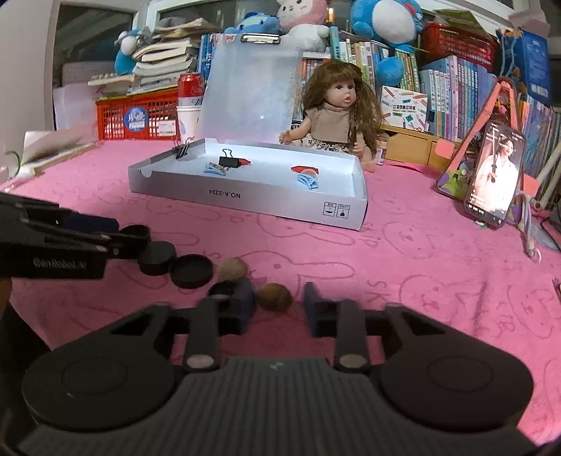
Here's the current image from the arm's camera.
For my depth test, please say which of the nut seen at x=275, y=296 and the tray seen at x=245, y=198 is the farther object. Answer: tray
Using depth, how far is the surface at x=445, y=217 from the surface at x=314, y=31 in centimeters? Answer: 57.3
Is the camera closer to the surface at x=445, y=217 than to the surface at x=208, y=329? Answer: Nope.
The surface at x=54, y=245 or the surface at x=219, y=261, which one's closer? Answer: surface at x=54, y=245
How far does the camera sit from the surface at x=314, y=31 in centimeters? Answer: 55.6
